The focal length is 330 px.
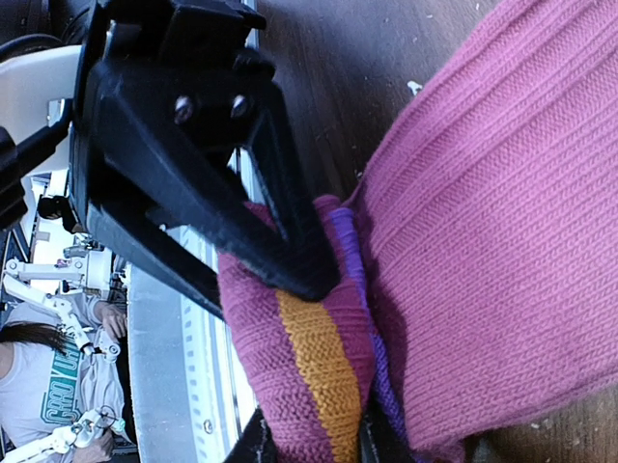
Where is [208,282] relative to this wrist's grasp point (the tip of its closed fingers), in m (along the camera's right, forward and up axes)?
(-0.035, 0.006, 0.038)

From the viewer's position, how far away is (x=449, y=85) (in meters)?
0.07

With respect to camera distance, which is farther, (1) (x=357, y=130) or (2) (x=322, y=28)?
(2) (x=322, y=28)

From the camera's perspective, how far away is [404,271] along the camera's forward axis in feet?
0.26

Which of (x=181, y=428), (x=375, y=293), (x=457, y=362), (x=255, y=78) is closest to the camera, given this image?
(x=457, y=362)

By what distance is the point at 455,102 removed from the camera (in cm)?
7.1

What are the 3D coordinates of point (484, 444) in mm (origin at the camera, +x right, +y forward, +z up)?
(43, 62, -54)

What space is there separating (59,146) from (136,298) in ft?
1.40

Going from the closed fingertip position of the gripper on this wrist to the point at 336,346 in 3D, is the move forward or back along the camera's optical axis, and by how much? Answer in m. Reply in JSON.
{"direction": "back", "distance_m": 0.021}

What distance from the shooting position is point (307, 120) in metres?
0.14

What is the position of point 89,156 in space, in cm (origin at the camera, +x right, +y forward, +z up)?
(-6.9, 8.4, 2.2)

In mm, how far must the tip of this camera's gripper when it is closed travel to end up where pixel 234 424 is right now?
104

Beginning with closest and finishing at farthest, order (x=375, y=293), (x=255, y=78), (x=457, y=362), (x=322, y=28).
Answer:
(x=457, y=362)
(x=375, y=293)
(x=255, y=78)
(x=322, y=28)

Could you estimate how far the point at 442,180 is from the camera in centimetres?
7.2

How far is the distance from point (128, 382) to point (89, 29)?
88.4 cm

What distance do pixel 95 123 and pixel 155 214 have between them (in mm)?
42

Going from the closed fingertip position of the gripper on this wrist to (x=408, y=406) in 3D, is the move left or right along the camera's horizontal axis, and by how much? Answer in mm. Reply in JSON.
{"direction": "right", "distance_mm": 21}

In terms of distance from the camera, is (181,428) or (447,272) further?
(181,428)

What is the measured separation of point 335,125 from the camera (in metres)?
0.12

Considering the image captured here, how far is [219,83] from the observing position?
93mm

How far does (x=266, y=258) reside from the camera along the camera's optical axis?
79 millimetres

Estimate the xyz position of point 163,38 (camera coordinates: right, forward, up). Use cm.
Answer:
(-4.8, 8.5, 6.1)

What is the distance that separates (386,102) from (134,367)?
1.824 feet

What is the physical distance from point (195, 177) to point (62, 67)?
8.4 cm

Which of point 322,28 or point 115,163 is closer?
point 115,163

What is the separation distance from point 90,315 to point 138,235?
2.964 feet

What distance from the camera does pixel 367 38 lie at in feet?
0.38
